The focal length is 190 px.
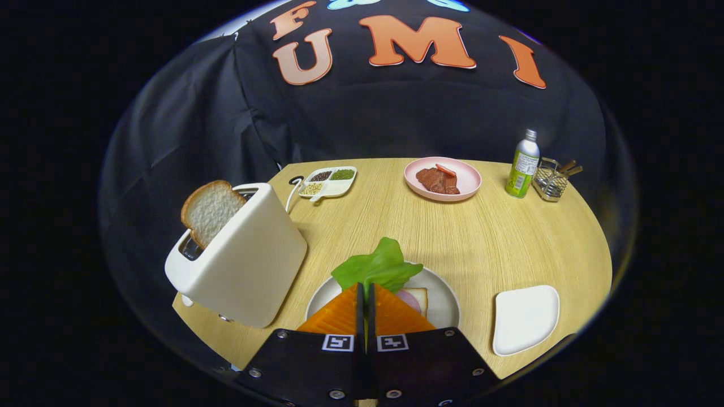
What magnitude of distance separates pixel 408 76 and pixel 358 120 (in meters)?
0.29

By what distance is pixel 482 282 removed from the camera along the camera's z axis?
0.23 metres

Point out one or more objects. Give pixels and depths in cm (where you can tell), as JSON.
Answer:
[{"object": "pink plate", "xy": [467, 183], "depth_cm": 42.5}, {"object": "leafy greens", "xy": [376, 266]}, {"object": "white toaster", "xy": [244, 266], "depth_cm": 17.4}, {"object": "green bottle", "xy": [522, 165]}, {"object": "wire holder", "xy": [552, 181]}, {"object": "round white plate", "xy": [443, 300], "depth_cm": 20.6}]

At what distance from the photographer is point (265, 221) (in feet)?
0.71

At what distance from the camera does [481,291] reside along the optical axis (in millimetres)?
213

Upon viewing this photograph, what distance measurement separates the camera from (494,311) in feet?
0.59

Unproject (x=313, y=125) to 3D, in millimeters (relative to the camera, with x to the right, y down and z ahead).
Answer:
(-246, -457, 751)

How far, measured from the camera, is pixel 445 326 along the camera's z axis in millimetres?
173

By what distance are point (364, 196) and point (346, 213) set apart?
7.8 cm

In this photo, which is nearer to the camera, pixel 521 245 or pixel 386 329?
pixel 386 329

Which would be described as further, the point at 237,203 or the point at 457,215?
the point at 457,215

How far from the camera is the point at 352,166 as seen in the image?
0.56 m

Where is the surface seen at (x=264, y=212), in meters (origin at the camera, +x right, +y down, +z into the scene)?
(-0.132, 0.003, 0.216)

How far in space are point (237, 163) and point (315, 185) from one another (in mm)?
648

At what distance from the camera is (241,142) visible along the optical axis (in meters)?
0.75

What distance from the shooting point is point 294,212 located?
0.44m

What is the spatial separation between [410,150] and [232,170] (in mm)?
897

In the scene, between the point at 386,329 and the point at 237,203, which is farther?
the point at 237,203
